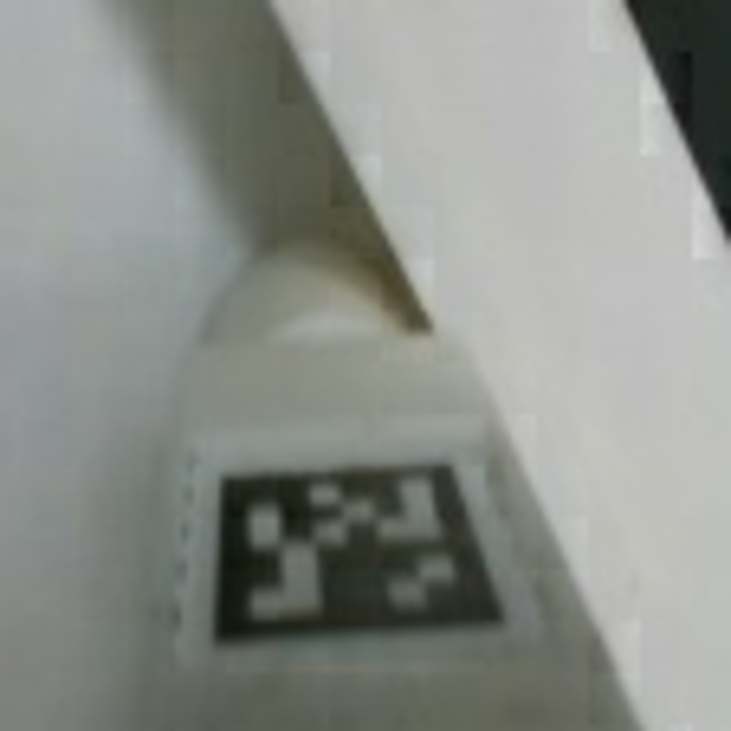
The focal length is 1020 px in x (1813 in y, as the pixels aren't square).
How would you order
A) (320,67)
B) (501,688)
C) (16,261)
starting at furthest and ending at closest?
(16,261) → (320,67) → (501,688)

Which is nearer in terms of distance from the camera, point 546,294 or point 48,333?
point 546,294

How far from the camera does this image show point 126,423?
136 mm

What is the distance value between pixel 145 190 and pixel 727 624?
0.253 feet

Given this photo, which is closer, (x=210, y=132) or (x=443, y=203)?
(x=443, y=203)

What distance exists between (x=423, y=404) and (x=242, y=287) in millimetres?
38

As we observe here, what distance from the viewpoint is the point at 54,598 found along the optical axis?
13.9 cm

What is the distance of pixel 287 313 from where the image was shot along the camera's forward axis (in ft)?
0.39

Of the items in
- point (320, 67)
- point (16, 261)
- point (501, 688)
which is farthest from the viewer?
point (16, 261)

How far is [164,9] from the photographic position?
129 millimetres

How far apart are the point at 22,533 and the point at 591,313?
0.08 metres

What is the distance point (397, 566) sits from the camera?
8.2cm

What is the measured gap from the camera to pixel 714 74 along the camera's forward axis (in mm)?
142

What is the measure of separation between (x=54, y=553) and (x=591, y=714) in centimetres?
8.8

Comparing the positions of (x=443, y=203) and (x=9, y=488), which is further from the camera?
(x=9, y=488)

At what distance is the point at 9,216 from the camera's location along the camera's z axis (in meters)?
0.13

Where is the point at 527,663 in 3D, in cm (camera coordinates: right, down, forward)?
(1.2, 1.2, 7.5)

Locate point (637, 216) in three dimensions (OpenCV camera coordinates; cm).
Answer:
(2.9, -0.9, 11.3)

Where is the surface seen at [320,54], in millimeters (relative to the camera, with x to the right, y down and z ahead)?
(-5, -18, 106)

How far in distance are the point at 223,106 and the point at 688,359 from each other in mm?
59

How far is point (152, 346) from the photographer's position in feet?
0.44

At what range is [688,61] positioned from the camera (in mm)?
141
